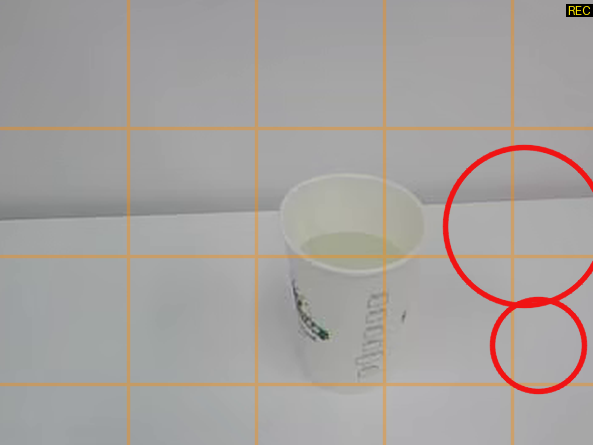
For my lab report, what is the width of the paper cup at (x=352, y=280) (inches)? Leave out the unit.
2.6
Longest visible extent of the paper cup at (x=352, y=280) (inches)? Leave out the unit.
5.2
